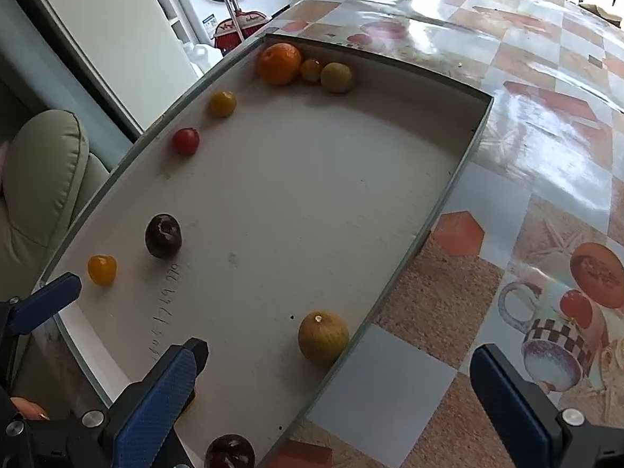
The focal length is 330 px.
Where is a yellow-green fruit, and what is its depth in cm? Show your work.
Location: (323, 336)
Edge pixels: (305, 358), (337, 315)
Size in the image = sqrt((337 - 305)^2 + (358 - 315)^2) = 54 px
Actual size ≈ 2.6 cm
Distance = focal length * actual size / size in the image = 330 * 2.6 / 54 = 15.9 cm
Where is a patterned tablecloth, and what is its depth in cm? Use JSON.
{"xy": [526, 115], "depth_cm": 21.3}
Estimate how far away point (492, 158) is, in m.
0.201
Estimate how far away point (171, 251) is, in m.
0.188
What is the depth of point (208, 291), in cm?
18.6
